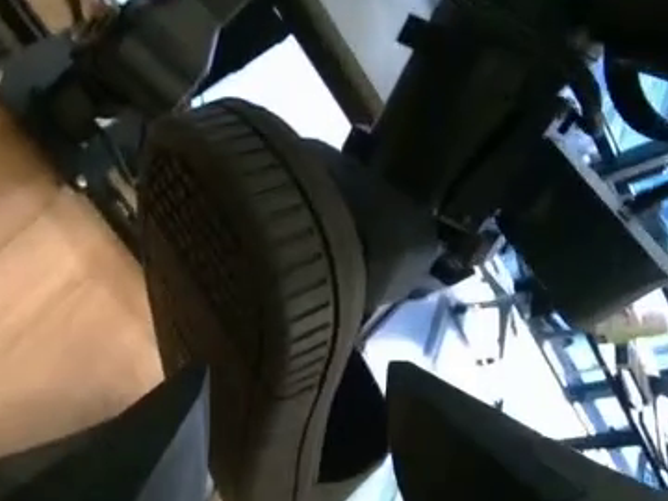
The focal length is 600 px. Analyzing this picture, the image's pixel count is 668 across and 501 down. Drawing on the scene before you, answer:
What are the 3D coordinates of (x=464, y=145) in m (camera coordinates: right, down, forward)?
(0.045, -0.037, 0.225)

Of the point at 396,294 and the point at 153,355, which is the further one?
the point at 153,355

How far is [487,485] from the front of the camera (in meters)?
0.07

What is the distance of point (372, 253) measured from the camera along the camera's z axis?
0.614 feet

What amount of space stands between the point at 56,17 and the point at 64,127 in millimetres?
149

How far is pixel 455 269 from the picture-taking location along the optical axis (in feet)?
0.73

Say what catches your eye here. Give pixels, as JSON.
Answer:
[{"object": "black slide", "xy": [247, 301]}]

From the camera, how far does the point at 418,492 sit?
91 millimetres

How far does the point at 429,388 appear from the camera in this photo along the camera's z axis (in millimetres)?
94

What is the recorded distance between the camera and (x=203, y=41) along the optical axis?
0.43 m

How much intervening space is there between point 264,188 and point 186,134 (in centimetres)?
2.7

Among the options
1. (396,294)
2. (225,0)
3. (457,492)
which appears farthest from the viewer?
(225,0)

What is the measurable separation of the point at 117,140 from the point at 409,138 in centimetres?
36.6

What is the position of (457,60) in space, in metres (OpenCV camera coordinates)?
(0.042, -0.066, 0.221)

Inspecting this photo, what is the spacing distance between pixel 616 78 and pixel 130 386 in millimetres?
430

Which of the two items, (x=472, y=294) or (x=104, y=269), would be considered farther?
(x=472, y=294)

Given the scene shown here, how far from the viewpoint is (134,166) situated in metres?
0.54

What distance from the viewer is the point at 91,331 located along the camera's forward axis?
48.7cm
